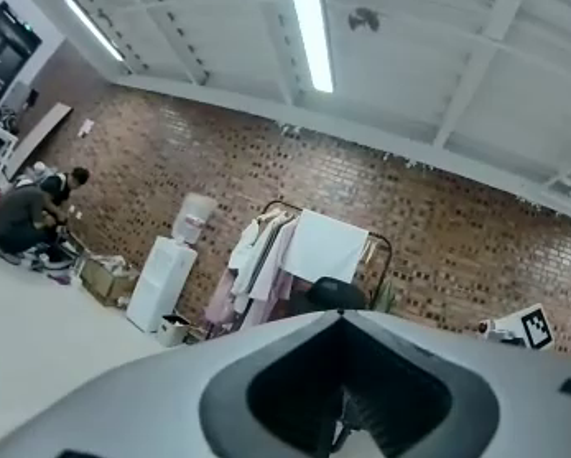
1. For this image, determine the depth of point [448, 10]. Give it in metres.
Looking through the camera, point [448, 10] is about 1.006 m away.
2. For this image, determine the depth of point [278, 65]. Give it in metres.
Looking through the camera, point [278, 65] is about 2.082 m away.
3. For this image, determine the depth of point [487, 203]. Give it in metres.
Looking through the camera, point [487, 203] is about 1.895 m away.
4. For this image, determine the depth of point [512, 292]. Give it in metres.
Looking through the camera, point [512, 292] is about 1.688 m away.
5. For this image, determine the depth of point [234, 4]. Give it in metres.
Looking through the camera, point [234, 4] is about 1.766 m away.
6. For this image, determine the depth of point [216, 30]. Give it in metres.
Looking through the camera, point [216, 30] is about 2.206 m away.
